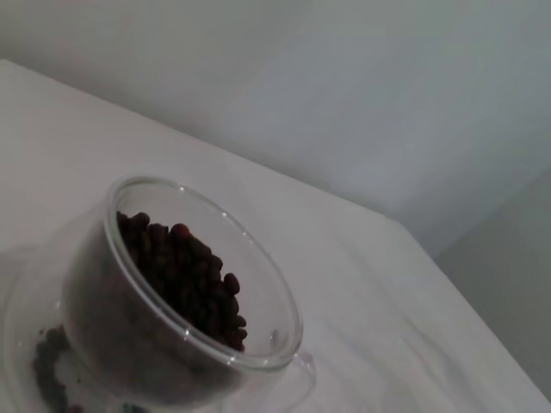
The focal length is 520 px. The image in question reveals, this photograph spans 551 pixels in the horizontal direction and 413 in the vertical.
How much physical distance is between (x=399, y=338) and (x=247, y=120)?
253mm

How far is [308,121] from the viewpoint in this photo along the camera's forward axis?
0.562 metres

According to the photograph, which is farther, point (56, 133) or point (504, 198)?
point (504, 198)

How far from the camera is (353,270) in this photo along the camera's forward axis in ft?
1.741

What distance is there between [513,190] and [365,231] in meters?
0.425

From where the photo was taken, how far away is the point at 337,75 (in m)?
0.530

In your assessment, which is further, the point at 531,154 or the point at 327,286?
the point at 531,154

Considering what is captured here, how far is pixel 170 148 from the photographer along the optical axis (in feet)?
1.427

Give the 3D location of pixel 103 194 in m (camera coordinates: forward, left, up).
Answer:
(0.324, 0.102, 0.009)

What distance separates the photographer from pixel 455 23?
1.818ft

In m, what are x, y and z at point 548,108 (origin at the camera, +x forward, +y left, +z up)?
(0.795, -0.419, 0.150)

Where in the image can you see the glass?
(112, 336)

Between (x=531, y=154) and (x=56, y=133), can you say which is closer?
(x=56, y=133)

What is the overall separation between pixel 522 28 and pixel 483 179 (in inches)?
12.07

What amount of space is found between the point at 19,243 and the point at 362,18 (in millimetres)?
370

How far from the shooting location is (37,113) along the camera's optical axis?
34.1cm

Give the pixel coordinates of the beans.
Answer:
[186, 271]

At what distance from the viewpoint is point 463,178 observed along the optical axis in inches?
32.62

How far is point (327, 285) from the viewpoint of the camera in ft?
1.510
